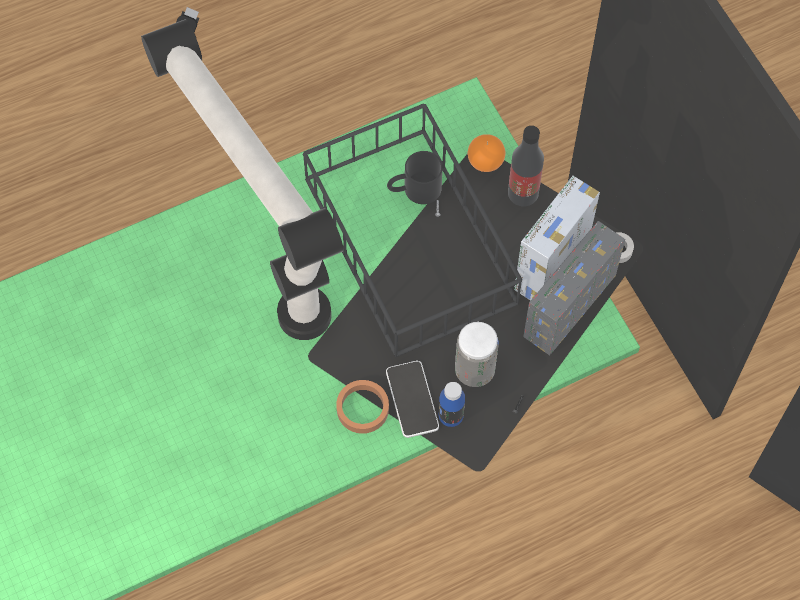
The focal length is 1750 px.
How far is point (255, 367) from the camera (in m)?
3.23
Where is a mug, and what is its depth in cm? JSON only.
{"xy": [420, 178], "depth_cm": 339.7}
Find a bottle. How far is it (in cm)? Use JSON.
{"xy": [526, 169], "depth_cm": 324.7}
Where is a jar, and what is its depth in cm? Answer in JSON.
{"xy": [476, 354], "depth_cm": 309.1}
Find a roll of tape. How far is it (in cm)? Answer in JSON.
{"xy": [357, 387], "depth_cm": 320.1}
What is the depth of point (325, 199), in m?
3.26
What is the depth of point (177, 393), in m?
3.21
